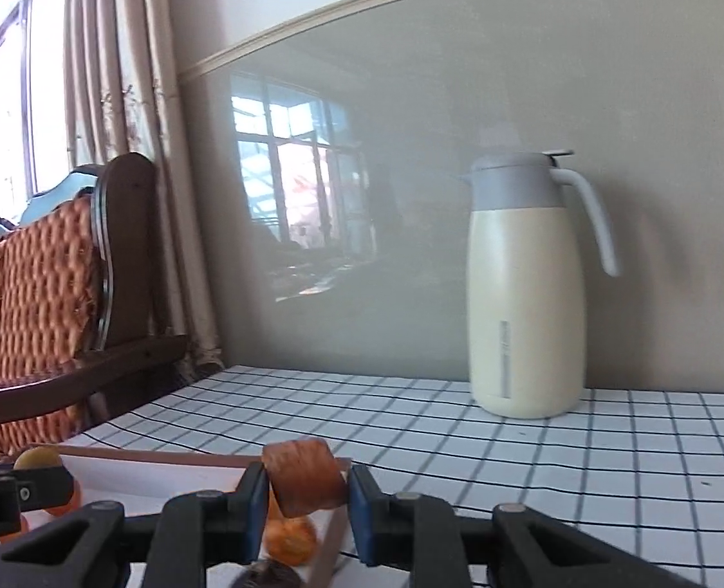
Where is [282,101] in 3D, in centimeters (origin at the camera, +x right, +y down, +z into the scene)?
(-12.2, -31.7, 73.6)

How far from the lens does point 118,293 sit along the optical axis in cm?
73.2

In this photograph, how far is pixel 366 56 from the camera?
0.66 m

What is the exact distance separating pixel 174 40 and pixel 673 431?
104.5 cm

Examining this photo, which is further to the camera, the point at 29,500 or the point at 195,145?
the point at 195,145

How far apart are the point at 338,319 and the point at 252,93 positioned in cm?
41.3

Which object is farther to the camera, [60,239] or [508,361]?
[60,239]

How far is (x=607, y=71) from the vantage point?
50.6cm

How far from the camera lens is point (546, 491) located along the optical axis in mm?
340

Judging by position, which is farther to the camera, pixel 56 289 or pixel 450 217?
pixel 56 289

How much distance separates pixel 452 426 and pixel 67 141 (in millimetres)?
974

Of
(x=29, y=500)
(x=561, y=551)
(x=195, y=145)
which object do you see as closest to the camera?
(x=561, y=551)

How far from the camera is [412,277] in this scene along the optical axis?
0.68 meters

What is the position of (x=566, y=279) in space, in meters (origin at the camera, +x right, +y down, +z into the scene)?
(0.211, -0.020, 0.466)

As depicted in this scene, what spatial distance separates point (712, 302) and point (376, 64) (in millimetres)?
554

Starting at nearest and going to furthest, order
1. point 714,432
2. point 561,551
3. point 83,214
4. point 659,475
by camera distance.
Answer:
point 561,551, point 659,475, point 714,432, point 83,214

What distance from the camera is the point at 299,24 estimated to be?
695 millimetres

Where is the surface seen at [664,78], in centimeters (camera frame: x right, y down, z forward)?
(38.2, -28.2, 47.1)

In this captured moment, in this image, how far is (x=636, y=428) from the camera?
0.42 metres

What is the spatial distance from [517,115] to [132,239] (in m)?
0.64

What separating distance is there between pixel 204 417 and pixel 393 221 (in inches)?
14.61

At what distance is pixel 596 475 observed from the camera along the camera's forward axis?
1.153 feet

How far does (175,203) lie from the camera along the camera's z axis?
0.80 m
